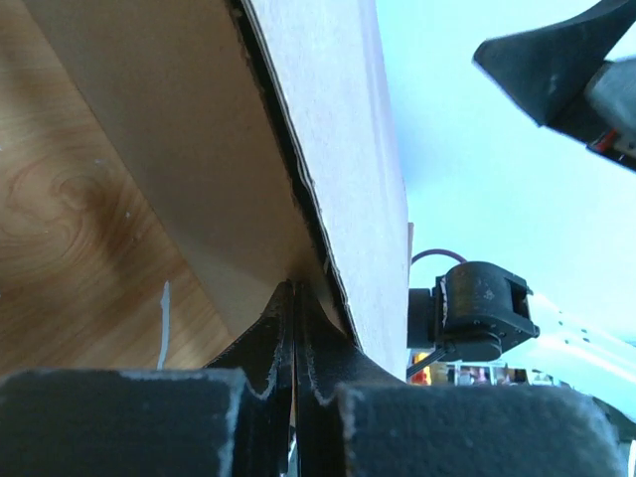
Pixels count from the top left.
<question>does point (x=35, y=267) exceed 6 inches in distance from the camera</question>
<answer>No</answer>
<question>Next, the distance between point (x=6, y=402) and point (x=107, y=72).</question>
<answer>3.9 inches</answer>
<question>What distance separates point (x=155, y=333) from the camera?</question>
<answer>5.8 inches</answer>
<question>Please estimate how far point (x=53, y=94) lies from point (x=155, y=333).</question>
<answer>3.2 inches</answer>
